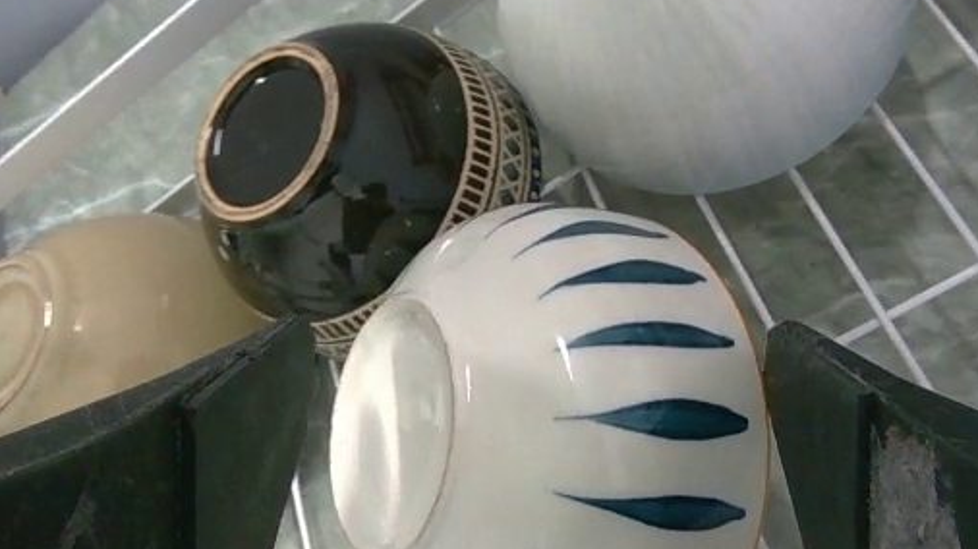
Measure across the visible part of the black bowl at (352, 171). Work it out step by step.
True size ≈ 9.1 cm
Opposite edges: (225, 267), (476, 58)
Apparent size = √((476 - 225)² + (267 - 58)²) = 327 px
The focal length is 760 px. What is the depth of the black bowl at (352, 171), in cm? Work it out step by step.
Depth = focal length × true size / apparent size = 760 × 9.1 / 327 = 21.1 cm
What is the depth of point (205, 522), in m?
0.100
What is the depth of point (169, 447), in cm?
9.1
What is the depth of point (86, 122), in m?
0.251
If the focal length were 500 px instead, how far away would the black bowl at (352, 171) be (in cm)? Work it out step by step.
Depth = focal length × true size / apparent size = 500 × 9.1 / 327 = 13.9 cm
